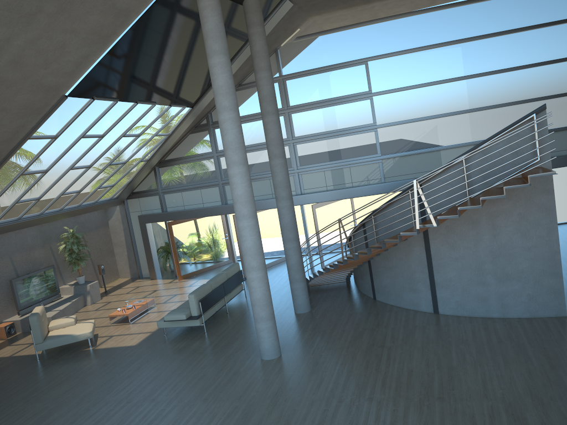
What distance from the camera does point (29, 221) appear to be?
1305 cm

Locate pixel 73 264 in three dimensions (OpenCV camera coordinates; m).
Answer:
(-6.44, 1.59, 15.09)

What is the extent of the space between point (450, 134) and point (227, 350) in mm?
8473

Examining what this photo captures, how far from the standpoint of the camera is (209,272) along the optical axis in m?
16.7

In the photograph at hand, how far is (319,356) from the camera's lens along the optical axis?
8.49m

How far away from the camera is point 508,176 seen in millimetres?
8269

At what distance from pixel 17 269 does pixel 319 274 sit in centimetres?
902

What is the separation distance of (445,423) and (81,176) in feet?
34.7

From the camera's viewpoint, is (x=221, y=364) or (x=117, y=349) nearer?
(x=221, y=364)

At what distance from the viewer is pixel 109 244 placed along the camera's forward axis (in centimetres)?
1784

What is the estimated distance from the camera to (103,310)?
1398 centimetres

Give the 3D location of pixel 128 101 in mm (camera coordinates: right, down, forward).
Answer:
(-3425, -2448, 10827)

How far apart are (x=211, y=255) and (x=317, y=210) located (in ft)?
15.7

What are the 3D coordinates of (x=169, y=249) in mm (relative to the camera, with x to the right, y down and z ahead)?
(-4163, 1341, 17879)

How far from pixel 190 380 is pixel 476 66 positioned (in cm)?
1073

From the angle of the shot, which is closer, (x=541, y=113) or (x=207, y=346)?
(x=541, y=113)

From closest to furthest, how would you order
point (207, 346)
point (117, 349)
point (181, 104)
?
1. point (207, 346)
2. point (117, 349)
3. point (181, 104)

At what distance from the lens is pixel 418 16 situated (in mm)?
13227

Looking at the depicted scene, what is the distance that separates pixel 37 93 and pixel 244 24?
192 inches

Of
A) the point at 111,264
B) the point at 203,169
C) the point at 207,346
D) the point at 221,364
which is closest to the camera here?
the point at 221,364

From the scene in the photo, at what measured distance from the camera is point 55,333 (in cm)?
1099

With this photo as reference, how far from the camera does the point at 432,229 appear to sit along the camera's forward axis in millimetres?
9256

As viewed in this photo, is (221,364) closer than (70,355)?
Yes
